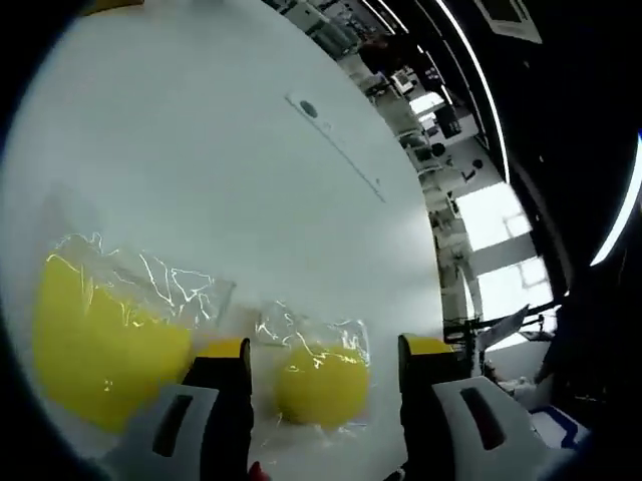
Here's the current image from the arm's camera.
**Question:** Let me check the distance from the round block @ (319, 381) to pixel (472, 271). In inches, please.
**Answer:** 188.6 inches

**Question:** How far is it from pixel (398, 127) over to pixel (265, 103) in inches?
**Answer:** 98.1 inches

**Question:** What's the camera depth reading for the round block @ (319, 381) in inches?
**Answer:** 5.0 inches

**Question:** Say the depth of pixel (240, 333). In inches, please.
**Answer:** 5.3 inches

**Question:** What's the camera depth reading for pixel (199, 328) in inches?
**Answer:** 4.4 inches

